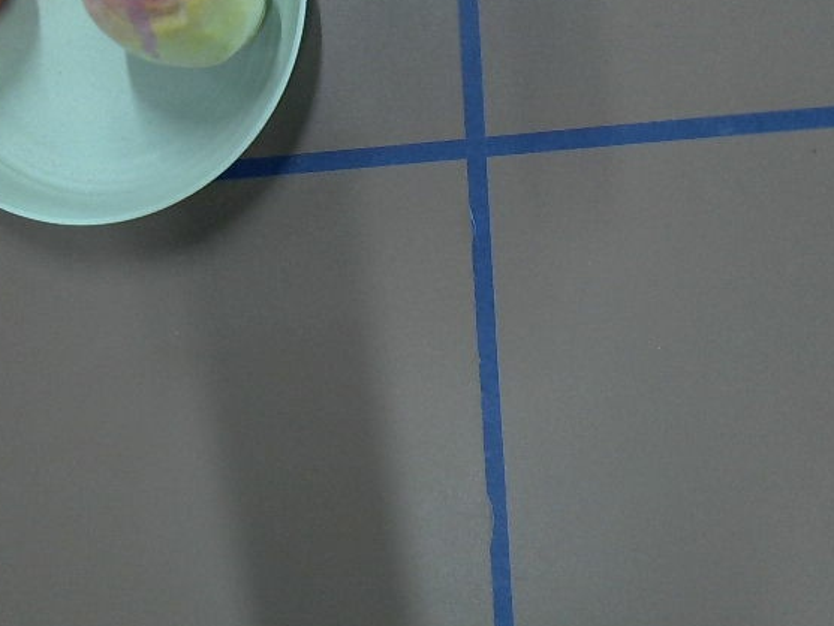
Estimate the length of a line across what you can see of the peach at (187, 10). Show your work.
Real size ≈ 7.7 cm
Edge pixels: (87, 10), (264, 10)
Apparent size = 264 - 87 = 177 px
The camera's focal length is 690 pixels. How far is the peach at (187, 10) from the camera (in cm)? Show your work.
Depth = focal length × real size / apparent size = 690 × 7.7 / 177 = 30.0 cm
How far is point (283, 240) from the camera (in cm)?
36.6
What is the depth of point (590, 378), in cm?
35.7
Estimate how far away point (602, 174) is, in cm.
34.7
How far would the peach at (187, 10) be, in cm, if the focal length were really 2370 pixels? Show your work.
Depth = focal length × real size / apparent size = 2370 × 7.7 / 177 = 103.1 cm
